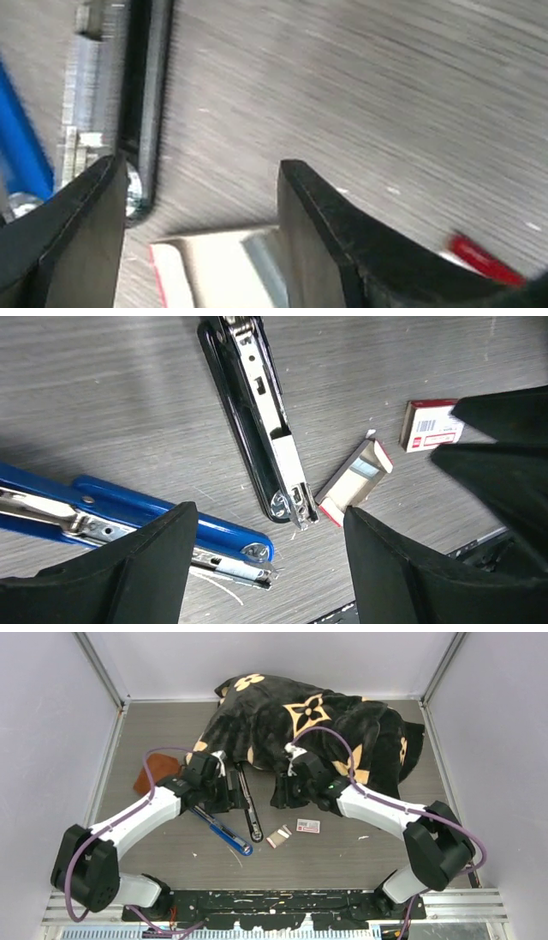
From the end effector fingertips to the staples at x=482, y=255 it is 11 cm.
